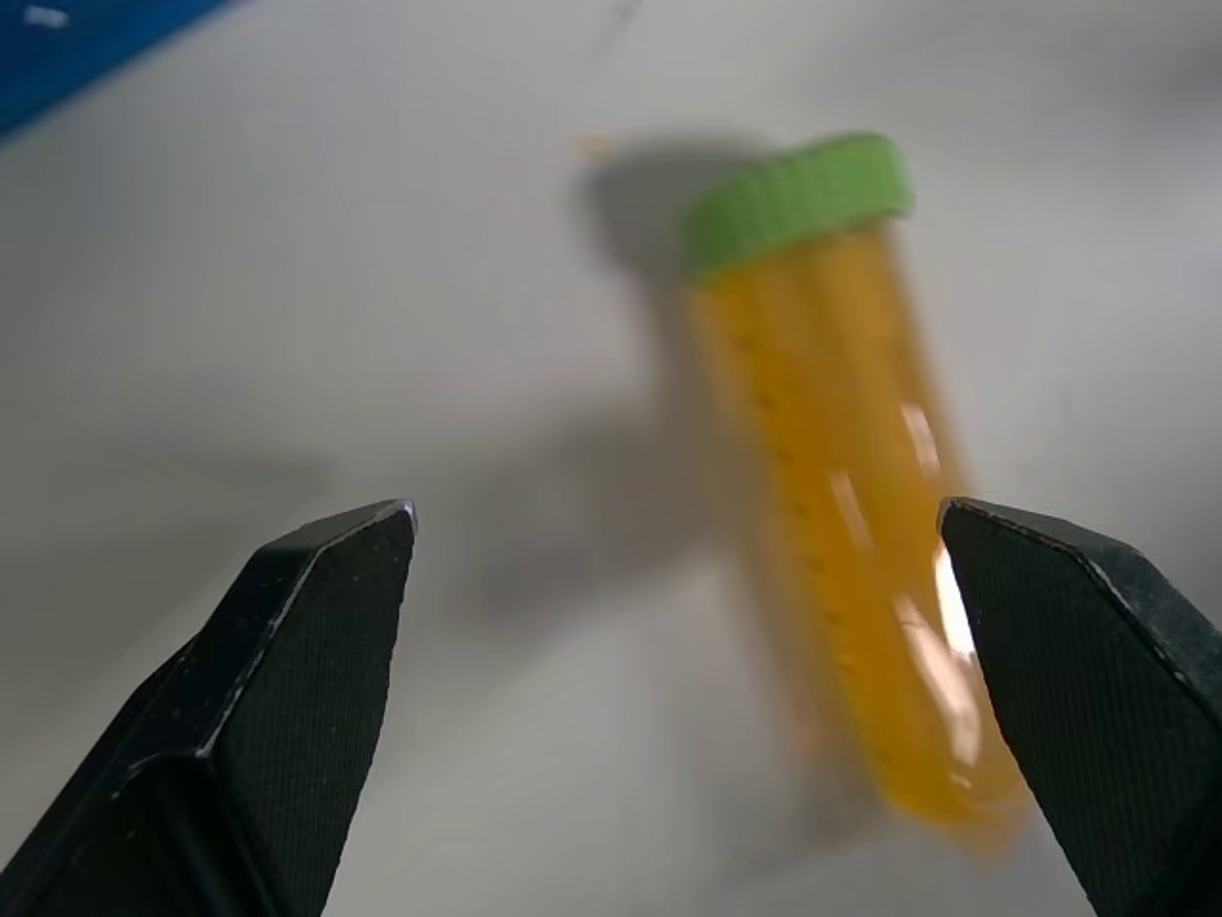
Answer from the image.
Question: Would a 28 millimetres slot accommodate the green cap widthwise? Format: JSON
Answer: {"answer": true}

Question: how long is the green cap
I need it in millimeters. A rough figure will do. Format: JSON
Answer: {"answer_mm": 36}

